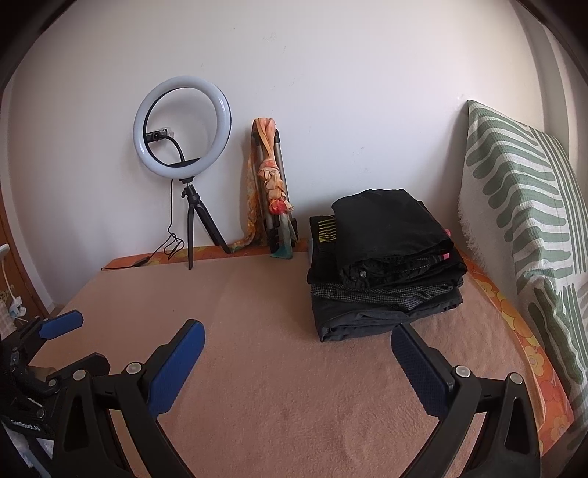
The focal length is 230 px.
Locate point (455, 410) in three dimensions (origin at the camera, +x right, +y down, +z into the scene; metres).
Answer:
(0.050, 0.048, 0.043)

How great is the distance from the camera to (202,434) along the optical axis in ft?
0.629

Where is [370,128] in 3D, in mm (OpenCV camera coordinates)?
(184, -305, 463)

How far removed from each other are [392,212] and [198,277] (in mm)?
431

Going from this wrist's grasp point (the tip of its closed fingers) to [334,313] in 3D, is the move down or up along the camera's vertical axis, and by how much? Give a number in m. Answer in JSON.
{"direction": "down", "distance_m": 0.044}

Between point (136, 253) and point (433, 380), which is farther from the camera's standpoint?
point (136, 253)

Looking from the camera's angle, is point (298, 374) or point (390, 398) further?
point (298, 374)

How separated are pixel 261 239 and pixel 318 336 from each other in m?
0.353

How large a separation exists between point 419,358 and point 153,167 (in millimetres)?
573

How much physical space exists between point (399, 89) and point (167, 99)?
58.4cm

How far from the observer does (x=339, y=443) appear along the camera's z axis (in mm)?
177

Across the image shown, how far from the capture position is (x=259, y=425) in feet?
0.675

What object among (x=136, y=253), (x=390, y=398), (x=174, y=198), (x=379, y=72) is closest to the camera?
(x=390, y=398)

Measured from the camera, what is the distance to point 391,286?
0.962 feet

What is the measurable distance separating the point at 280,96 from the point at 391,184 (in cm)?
35.5

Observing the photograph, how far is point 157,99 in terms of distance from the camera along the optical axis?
1.136 feet

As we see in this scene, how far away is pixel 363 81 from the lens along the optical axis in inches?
15.73

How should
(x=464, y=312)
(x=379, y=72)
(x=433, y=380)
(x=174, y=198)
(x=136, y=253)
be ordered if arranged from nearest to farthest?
(x=433, y=380), (x=464, y=312), (x=379, y=72), (x=174, y=198), (x=136, y=253)

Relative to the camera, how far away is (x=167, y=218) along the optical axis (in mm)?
575

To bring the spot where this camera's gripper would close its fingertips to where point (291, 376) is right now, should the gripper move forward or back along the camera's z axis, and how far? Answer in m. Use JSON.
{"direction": "forward", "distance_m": 0.138}

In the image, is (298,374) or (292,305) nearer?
(298,374)

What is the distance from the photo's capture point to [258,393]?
0.812 feet

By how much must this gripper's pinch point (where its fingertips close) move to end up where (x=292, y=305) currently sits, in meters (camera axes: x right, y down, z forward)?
(-0.006, 0.052, 0.260)

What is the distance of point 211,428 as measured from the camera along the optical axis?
0.200m

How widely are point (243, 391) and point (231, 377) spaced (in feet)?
0.096

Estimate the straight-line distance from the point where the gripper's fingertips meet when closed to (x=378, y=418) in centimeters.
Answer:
19.2

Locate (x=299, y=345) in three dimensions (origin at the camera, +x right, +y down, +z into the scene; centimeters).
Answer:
(0.6, 13.3, 31.1)
